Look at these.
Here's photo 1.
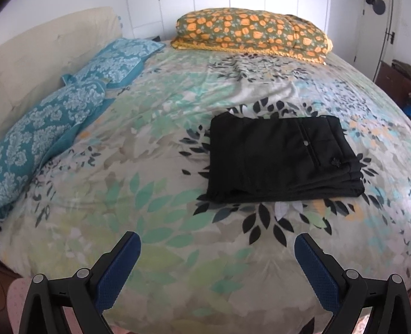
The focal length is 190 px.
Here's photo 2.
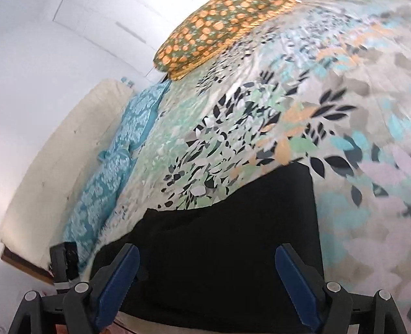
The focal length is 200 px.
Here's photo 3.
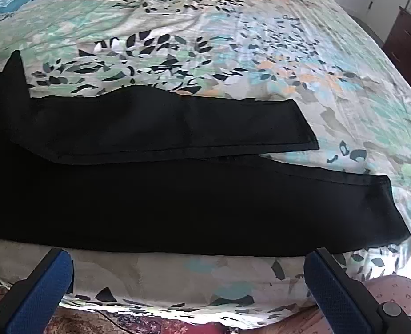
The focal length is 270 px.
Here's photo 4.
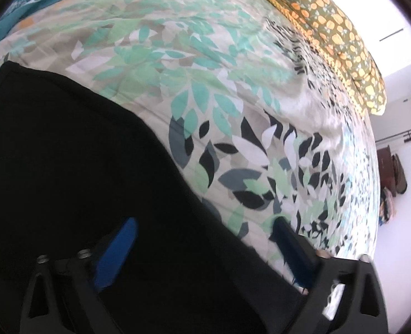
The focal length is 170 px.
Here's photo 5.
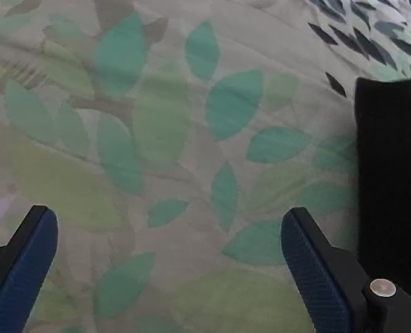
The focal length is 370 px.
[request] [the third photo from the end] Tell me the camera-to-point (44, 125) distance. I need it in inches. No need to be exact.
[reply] ~15 inches
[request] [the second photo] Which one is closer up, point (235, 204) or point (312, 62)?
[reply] Point (235, 204)
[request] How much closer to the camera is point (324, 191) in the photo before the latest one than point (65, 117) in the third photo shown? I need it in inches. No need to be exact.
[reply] 6 inches
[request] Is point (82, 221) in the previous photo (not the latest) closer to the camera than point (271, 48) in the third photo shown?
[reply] Yes
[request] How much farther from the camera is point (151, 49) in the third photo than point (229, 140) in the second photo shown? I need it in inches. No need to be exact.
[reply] 6 inches
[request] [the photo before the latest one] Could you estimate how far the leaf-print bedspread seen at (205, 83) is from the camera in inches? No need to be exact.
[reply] ~8 inches
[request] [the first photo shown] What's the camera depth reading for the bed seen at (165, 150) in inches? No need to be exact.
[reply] ~17 inches
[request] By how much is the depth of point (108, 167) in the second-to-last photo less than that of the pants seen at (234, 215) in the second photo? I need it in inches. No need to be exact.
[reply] 5 inches
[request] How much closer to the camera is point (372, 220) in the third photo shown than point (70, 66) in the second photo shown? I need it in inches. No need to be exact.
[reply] 46 inches
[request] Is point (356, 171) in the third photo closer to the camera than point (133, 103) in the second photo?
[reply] Yes
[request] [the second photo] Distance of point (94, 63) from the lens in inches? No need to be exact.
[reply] ~71 inches
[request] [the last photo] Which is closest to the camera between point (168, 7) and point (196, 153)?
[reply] Point (196, 153)
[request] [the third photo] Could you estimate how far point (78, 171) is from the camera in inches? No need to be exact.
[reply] ~13 inches
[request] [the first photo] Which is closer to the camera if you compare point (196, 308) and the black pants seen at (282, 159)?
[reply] Point (196, 308)
